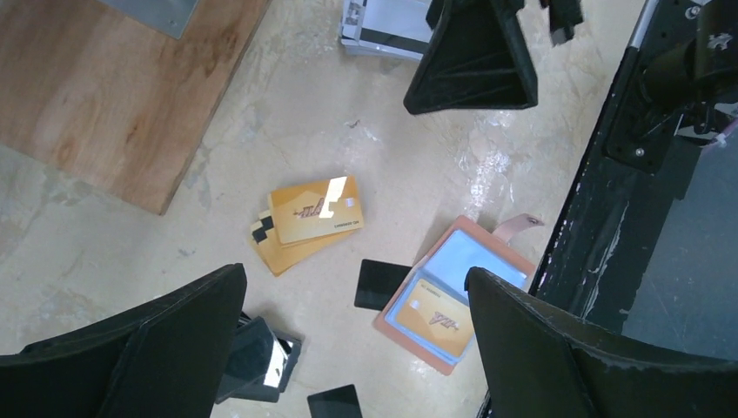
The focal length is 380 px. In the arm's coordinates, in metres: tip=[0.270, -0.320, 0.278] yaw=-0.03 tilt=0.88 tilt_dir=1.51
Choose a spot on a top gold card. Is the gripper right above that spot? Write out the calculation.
Top gold card: at (316, 208)
Where the gripper would land: (354, 242)
Offset right in the picture ≈ -0.038 m
Offset up in the picture ≈ 0.035 m
Picture right, in the arm's axes = (cos(yaw), sin(yaw)) = (cos(-0.03), sin(-0.03)) = (1.000, -0.030)
Picture up, in the arm's axes = (-sin(yaw), cos(yaw)) = (0.030, 1.000)
Move = offset right × picture right + offset up × picture up = -0.038 × (1.000, -0.030) + 0.035 × (0.030, 1.000) = (-0.037, 0.036) m
New position = tip + move = (0.270, -0.320) + (-0.037, 0.036) = (0.233, -0.284) m
Length of the move = √((-0.037)² + 0.036²) = 0.052 m
Lined up (within 0.02 m)? 0.052 ≥ 0.02, so no
